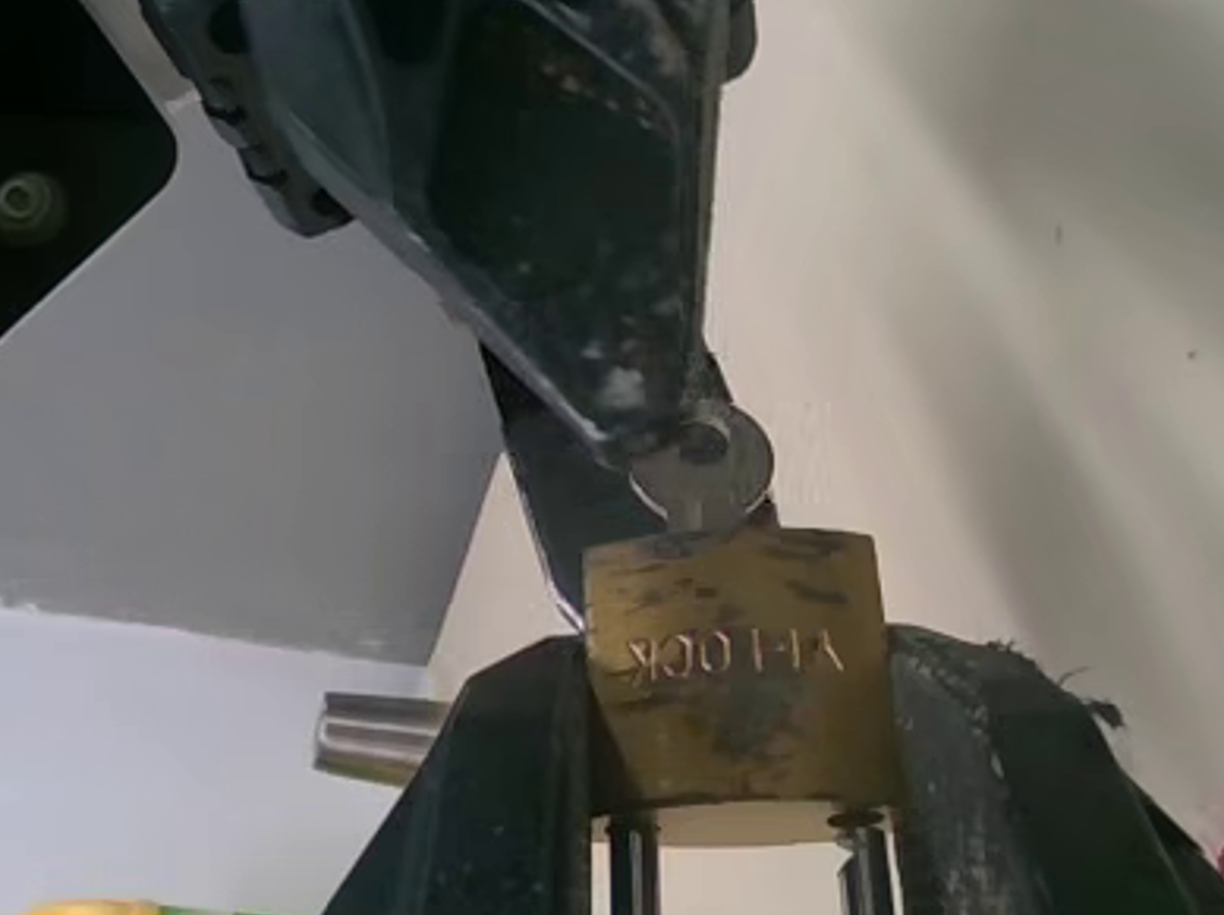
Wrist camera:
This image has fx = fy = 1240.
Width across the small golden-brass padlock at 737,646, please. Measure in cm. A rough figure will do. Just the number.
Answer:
2
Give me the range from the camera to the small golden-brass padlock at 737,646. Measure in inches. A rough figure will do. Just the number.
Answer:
4
